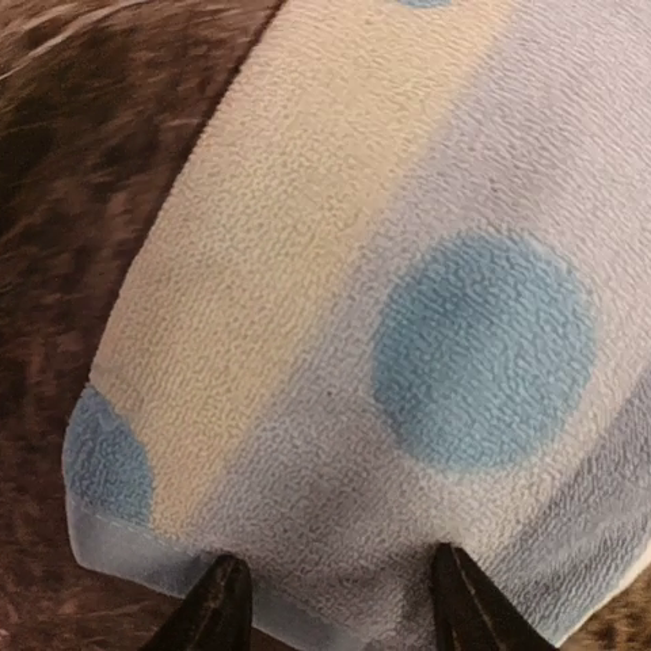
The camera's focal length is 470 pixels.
The lateral offset of the towel @ (x=449, y=292) from the gripper fingertips is 20mm to the right.
The forward offset of the towel @ (x=449, y=292) from the gripper's fingertips along the gripper's pointing direction is 20mm.
